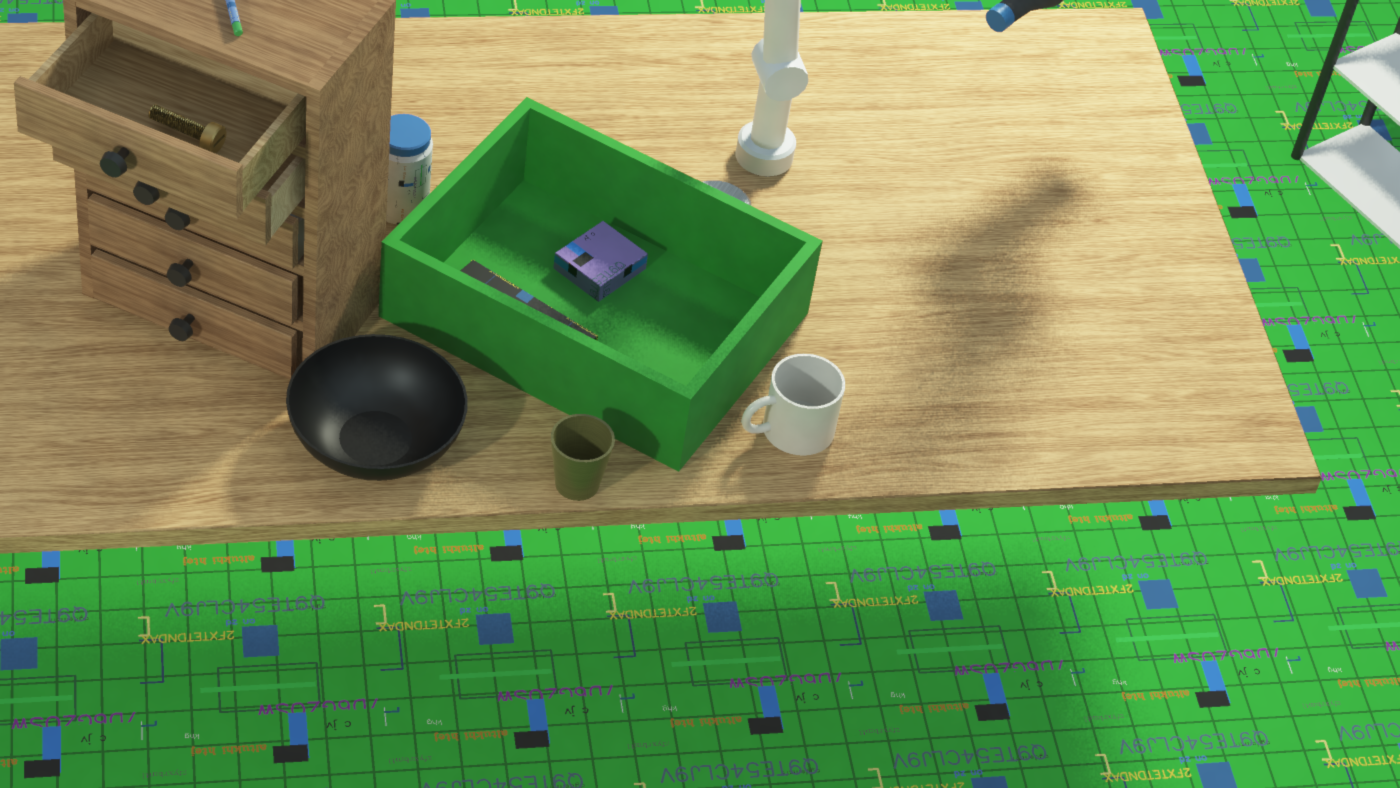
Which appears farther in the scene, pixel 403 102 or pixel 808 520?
pixel 808 520

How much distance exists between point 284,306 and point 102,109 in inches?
13.79

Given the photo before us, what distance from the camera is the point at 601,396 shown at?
3172mm

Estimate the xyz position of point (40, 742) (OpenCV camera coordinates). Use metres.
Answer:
(-0.876, 0.463, 3.832)

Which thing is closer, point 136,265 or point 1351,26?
point 136,265

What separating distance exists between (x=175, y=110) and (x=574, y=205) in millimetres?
627

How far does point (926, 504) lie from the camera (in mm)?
3215

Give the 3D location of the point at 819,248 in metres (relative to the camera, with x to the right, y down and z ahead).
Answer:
(0.136, -0.166, 3.286)

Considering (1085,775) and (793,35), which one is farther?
(1085,775)

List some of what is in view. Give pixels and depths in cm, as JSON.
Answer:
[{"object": "mug", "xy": [800, 405], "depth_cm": 316.4}, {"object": "box", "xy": [600, 261], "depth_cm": 334.8}]

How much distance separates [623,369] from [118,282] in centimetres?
57.6

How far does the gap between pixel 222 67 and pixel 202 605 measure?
1.233m

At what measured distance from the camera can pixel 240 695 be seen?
3919mm

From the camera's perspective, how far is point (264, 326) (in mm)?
3148

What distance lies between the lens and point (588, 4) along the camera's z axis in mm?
4968

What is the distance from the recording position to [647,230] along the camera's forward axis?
3405 mm

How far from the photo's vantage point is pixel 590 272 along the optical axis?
333.4 cm

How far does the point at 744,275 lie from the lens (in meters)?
3.366
